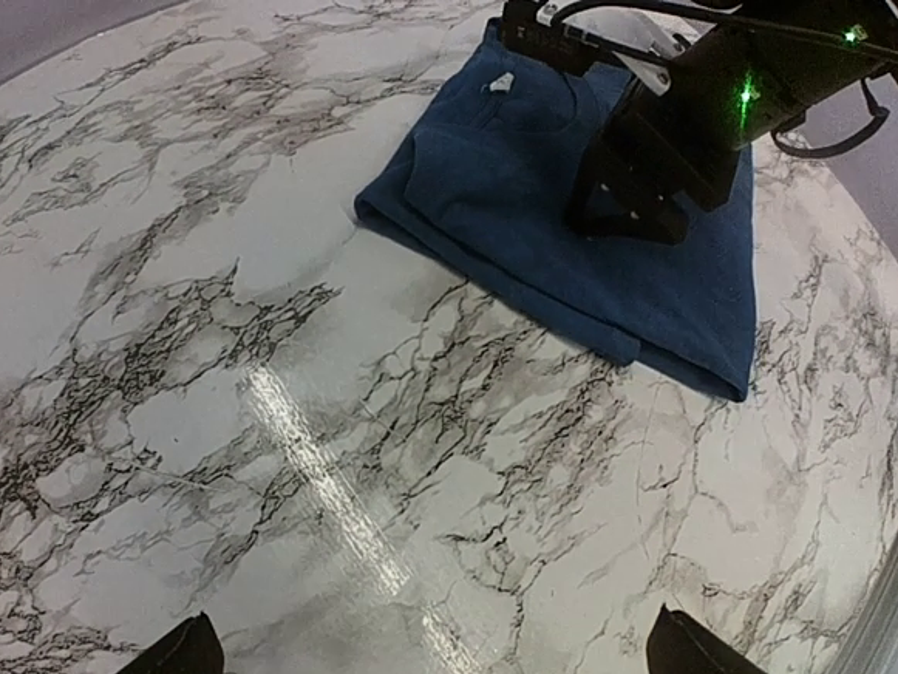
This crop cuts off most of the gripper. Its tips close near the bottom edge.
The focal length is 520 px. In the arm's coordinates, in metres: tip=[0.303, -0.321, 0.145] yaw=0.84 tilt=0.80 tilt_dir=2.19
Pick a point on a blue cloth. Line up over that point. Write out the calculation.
Blue cloth: at (473, 192)
Where the gripper would land: (370, 602)
Offset right in the image ~ 0.052 m
Offset up in the image ~ 0.217 m
Image right, in the arm's axes = (cos(yaw), sin(yaw)) = (cos(0.84), sin(0.84)) = (0.667, 0.745)
Image up, in the arm's axes = (-sin(yaw), cos(yaw)) = (-0.745, 0.667)
Move = offset right * image right + offset up * image up = 0.052 * (0.667, 0.745) + 0.217 * (-0.745, 0.667) = (-0.127, 0.183) m
Goal = tip + move = (0.303, -0.321) + (-0.127, 0.183) = (0.176, -0.138) m
Distance to move = sqrt((-0.127)**2 + 0.183**2) = 0.223 m
Already lined up (within 0.02 m)? 0.223 >= 0.02, so no
